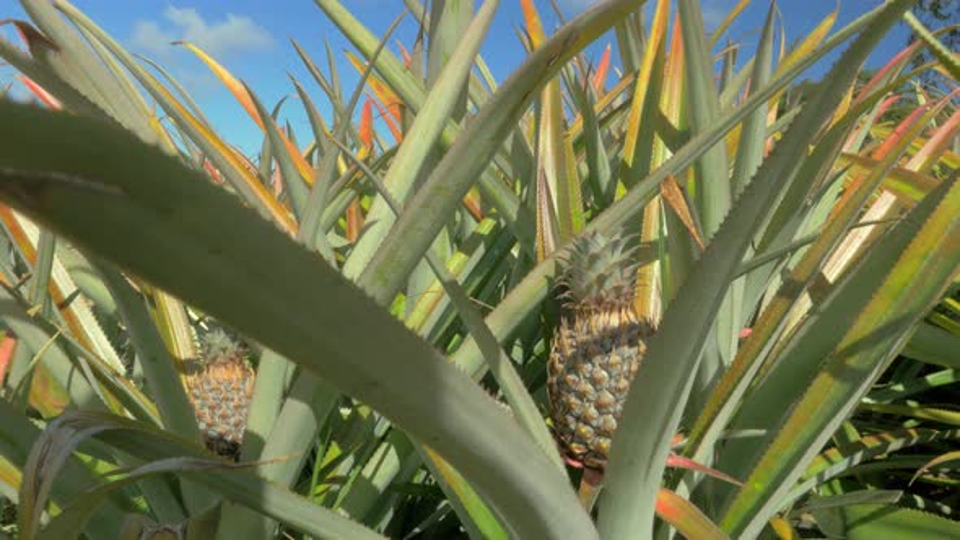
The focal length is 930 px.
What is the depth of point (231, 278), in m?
0.43
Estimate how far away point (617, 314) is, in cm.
92.9
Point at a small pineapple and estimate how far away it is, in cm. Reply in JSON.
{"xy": [594, 347], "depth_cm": 90.8}
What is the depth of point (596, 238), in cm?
90.8
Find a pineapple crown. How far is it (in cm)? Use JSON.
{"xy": [599, 272], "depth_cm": 91.9}
